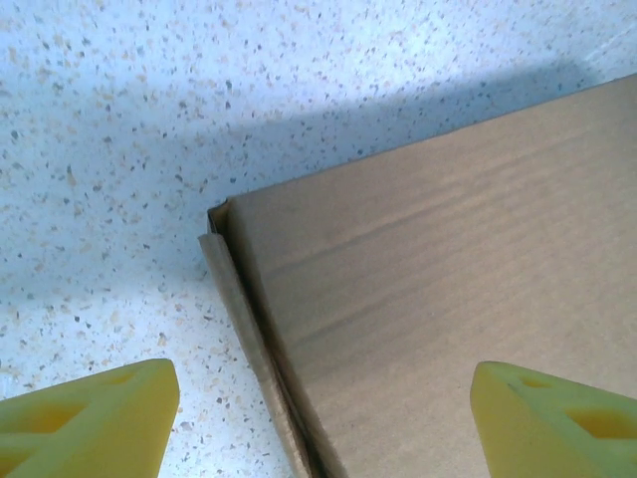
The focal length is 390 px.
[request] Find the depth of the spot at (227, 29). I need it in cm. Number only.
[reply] 20.8
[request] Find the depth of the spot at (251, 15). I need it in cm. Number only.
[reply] 21.4
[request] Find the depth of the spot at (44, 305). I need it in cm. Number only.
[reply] 16.0
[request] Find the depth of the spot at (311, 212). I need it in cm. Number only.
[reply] 14.6
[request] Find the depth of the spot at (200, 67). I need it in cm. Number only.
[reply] 19.9
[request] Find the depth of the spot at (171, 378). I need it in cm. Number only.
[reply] 9.1
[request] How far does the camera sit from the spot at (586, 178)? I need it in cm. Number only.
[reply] 19.4
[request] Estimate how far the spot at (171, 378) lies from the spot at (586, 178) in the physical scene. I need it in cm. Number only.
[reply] 20.9
